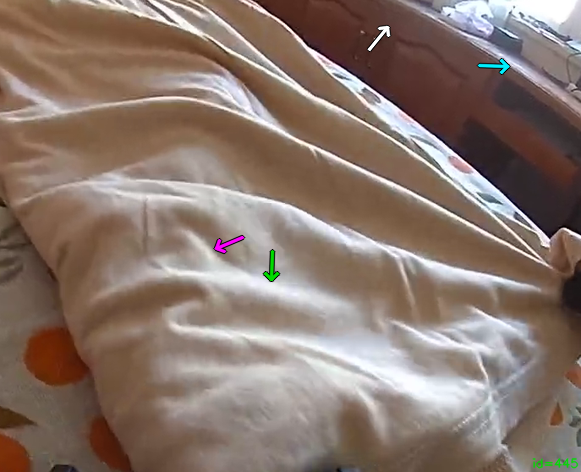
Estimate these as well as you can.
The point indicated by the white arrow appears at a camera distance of 139.8 centimetres.
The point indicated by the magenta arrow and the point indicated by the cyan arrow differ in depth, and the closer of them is the point indicated by the magenta arrow.
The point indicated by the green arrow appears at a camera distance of 14.5 centimetres.
